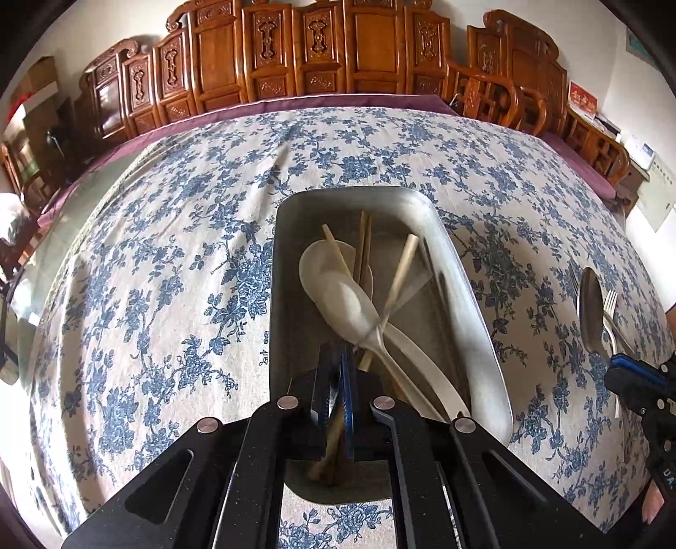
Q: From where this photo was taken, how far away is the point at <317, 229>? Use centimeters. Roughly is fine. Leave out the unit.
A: 21
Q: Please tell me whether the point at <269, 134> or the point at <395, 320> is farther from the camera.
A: point at <269, 134>
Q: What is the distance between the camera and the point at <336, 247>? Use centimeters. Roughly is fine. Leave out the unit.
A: 19
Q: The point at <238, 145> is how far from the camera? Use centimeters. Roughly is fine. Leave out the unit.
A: 37
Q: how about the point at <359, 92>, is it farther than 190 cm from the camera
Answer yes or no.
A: no
